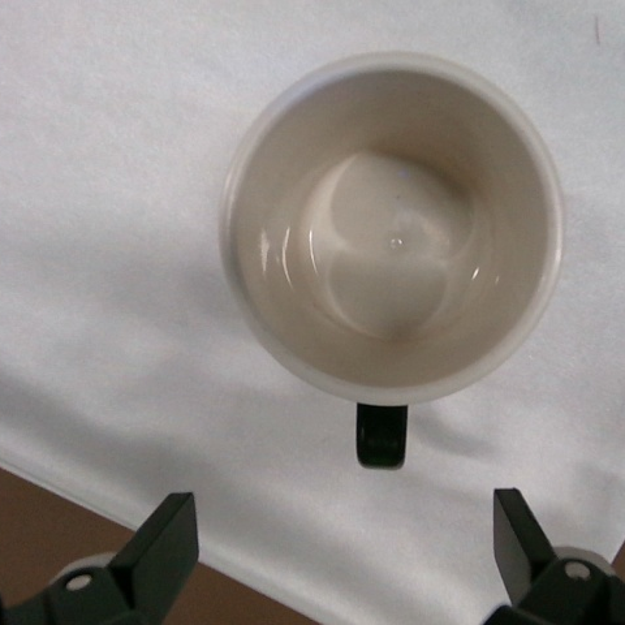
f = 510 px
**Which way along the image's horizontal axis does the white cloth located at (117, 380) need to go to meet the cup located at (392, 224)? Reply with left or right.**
right

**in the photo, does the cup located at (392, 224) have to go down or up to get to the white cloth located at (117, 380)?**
down

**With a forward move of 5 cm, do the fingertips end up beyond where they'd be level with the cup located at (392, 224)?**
no

